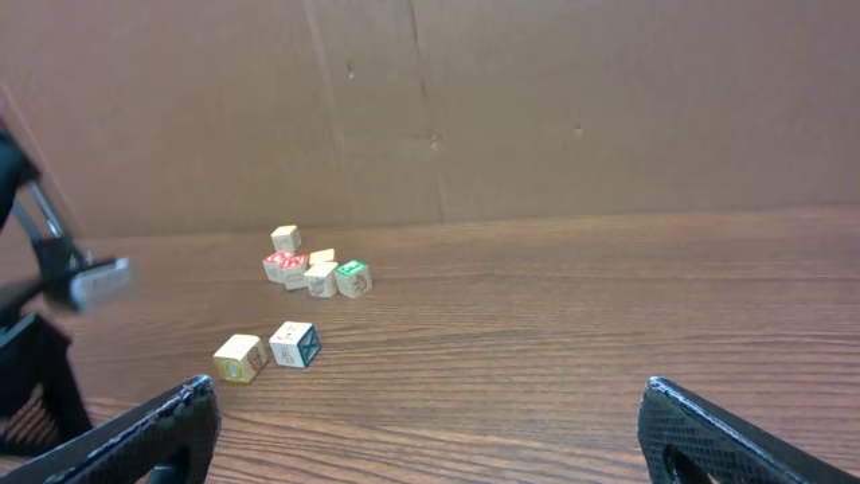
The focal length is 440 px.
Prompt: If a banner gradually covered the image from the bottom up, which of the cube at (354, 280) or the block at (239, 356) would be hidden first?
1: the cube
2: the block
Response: 2

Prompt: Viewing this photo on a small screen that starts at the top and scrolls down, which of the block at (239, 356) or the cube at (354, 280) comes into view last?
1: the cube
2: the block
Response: 2

